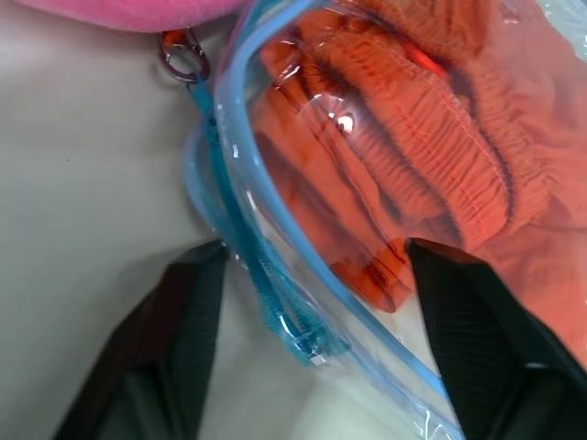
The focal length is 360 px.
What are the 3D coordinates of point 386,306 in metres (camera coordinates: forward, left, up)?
(0.114, -0.031, -0.028)

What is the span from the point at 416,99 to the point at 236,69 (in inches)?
2.47

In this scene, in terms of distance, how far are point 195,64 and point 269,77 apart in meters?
0.025

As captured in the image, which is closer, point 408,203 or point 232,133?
point 232,133

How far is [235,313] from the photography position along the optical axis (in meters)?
0.105

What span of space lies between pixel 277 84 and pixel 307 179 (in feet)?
0.097

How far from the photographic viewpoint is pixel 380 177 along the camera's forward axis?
0.120 m

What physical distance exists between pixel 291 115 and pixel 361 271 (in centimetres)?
5.2

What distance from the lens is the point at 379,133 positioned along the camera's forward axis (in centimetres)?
11.6

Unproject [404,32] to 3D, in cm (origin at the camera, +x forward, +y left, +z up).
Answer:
(12.0, -3.8, 6.3)

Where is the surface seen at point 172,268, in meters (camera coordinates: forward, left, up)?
(0.075, 0.024, -0.010)

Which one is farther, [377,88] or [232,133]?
[377,88]

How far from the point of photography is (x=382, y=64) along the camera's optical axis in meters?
0.115

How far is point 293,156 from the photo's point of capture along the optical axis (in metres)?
0.106

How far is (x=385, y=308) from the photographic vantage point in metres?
0.115

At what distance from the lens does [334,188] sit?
10.9 cm

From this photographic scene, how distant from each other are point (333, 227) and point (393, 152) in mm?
34

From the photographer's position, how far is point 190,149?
0.105 metres

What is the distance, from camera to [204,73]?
113 millimetres
